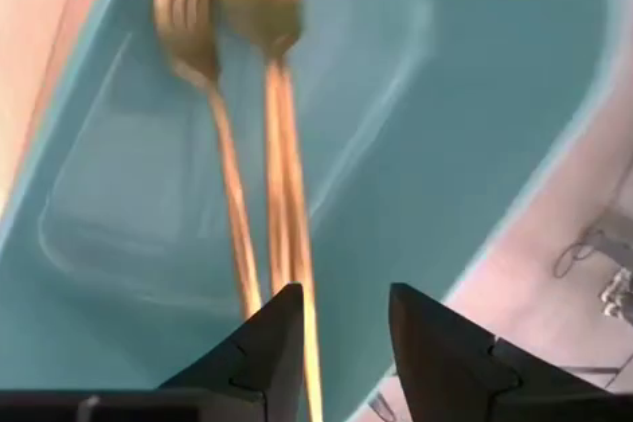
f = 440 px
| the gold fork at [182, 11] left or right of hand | left |
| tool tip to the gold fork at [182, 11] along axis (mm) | 60 |
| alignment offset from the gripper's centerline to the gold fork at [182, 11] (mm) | 52 to the left, then 71 up |
